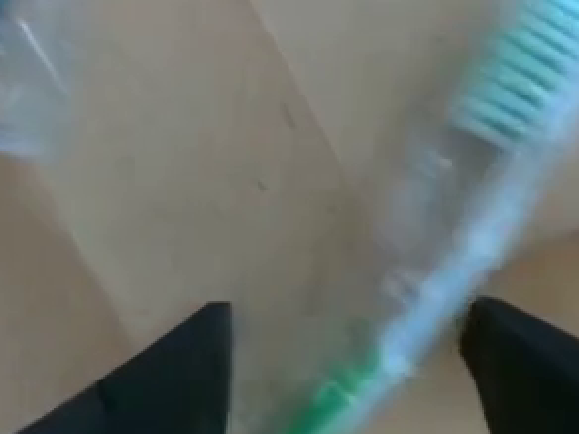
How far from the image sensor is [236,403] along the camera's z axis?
0.105 metres

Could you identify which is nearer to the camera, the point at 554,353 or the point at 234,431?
the point at 554,353

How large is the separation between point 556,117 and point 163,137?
0.059 m

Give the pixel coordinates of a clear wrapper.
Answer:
(470, 250)

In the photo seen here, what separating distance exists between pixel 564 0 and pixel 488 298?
0.152ft

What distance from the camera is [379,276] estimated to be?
0.101 m

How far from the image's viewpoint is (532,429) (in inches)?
3.40

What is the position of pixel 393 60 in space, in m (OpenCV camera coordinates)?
(0.016, -0.024, 0.098)

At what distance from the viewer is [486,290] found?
101 millimetres

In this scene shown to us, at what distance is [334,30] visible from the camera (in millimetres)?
98

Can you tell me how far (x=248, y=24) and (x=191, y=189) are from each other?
27 mm

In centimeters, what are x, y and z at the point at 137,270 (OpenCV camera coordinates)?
(-2.4, 0.8, 10.3)

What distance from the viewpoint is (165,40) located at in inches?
3.90

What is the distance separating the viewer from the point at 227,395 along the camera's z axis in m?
0.096

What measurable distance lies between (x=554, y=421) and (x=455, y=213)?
0.110ft

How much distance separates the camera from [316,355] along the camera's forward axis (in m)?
0.104

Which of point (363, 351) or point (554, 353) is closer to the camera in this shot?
point (554, 353)
